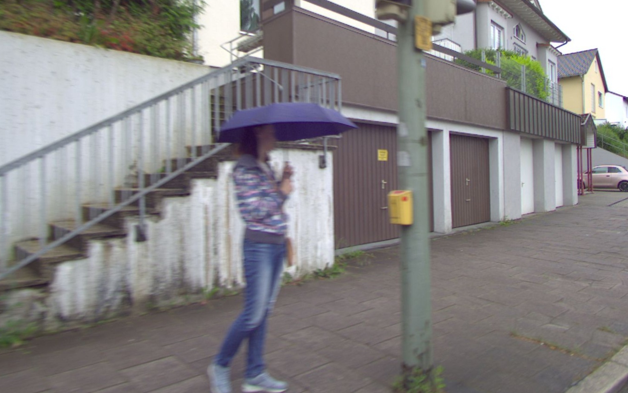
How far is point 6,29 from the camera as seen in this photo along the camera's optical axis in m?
4.78

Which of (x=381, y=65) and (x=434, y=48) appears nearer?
(x=434, y=48)

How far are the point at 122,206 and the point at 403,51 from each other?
314 centimetres

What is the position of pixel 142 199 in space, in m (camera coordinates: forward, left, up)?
(4.20, 1.57, -0.02)

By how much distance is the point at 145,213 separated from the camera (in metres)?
4.33

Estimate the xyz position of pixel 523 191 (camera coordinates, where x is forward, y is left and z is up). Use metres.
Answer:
(13.09, -5.81, 0.15)

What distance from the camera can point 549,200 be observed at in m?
15.4

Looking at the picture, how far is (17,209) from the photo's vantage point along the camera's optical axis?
4628 millimetres

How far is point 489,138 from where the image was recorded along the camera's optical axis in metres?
12.2

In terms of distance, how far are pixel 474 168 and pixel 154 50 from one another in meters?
8.62

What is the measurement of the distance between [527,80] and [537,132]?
1735 millimetres

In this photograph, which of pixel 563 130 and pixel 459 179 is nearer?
pixel 459 179

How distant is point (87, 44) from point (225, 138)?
307cm

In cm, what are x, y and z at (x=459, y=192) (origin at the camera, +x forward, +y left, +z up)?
(1100, -339, 11)

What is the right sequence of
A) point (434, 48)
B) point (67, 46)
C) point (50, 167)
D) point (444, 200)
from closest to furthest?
1. point (434, 48)
2. point (50, 167)
3. point (67, 46)
4. point (444, 200)

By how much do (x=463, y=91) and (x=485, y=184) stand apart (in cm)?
279

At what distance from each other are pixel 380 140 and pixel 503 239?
9.61ft

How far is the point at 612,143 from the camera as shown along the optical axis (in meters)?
32.0

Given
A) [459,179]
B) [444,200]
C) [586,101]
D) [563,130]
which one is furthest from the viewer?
[586,101]

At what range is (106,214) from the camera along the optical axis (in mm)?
4044

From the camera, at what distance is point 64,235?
3744mm

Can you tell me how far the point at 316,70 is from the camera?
18.7 ft

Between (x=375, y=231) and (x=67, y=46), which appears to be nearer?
(x=67, y=46)
